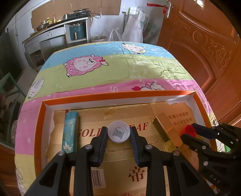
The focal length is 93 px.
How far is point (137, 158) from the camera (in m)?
0.072
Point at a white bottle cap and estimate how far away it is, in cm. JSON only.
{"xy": [119, 133], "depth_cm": 11.9}
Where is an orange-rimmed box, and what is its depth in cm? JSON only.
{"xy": [114, 95], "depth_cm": 13.3}
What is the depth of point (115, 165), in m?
0.102
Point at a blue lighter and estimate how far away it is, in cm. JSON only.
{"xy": [70, 132], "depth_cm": 11.0}
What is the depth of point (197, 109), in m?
0.148
